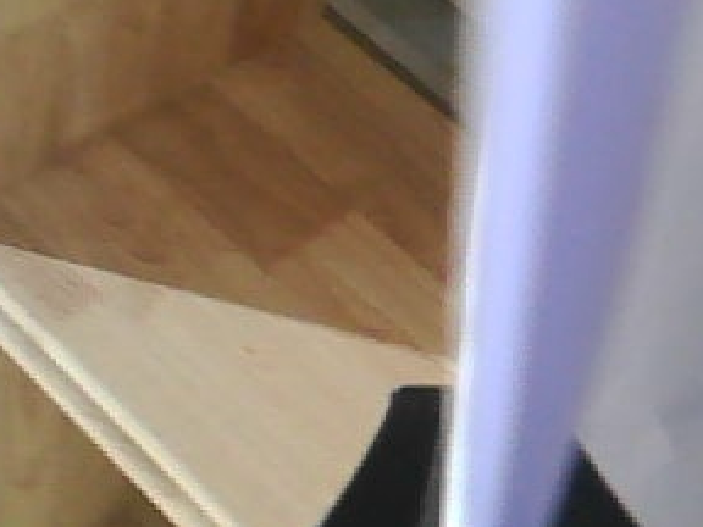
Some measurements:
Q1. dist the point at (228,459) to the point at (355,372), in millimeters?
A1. roughly 85 millimeters

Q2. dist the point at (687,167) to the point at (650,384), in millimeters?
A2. roughly 78 millimeters

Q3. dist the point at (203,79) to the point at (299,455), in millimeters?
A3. roughly 259 millimeters

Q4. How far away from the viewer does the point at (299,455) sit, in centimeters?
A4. roughly 63.2 centimeters

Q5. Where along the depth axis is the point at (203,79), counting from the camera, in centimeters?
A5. roughly 76.2 centimeters

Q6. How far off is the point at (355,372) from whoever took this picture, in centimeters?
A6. roughly 66.6 centimeters

